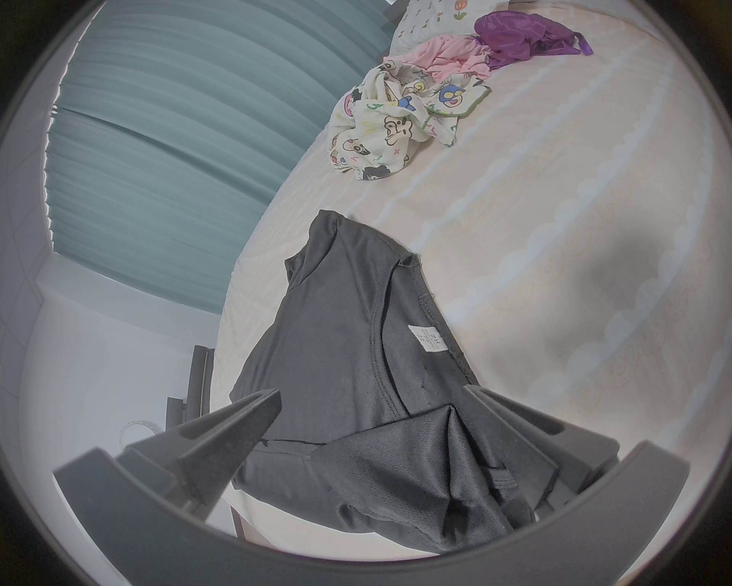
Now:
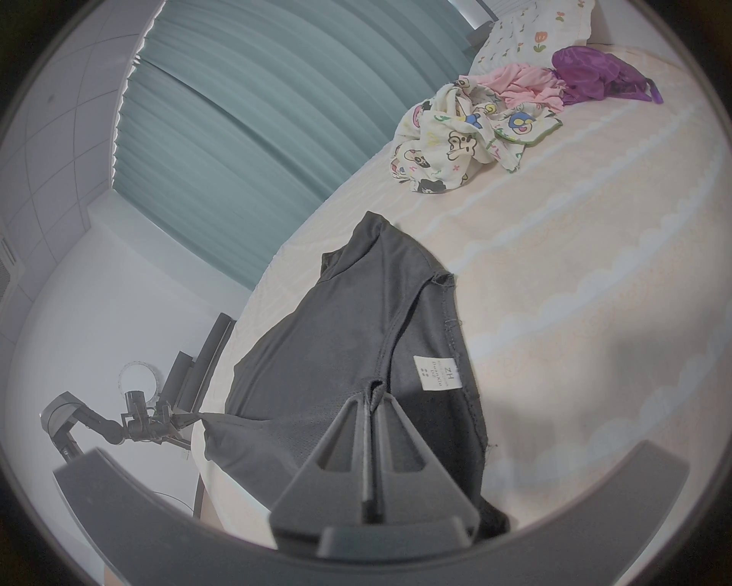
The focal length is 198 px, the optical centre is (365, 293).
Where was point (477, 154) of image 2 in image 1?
[414, 135]
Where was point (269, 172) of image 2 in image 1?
[206, 189]
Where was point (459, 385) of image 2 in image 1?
[445, 347]
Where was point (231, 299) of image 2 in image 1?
[202, 329]
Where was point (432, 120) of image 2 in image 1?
[366, 109]
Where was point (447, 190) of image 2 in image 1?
[392, 173]
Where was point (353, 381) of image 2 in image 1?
[354, 373]
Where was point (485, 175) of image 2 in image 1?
[425, 153]
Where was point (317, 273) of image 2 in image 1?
[284, 281]
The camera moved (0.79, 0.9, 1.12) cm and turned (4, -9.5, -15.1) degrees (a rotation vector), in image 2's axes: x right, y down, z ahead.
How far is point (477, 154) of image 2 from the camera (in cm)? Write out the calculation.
Same point in image 1: (414, 135)
Lens distortion: too large to triangulate
Depth ≈ 18.2 cm
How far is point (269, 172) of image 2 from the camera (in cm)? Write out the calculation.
Same point in image 1: (206, 189)
Lens distortion: too large to triangulate
Depth ≈ 132.9 cm
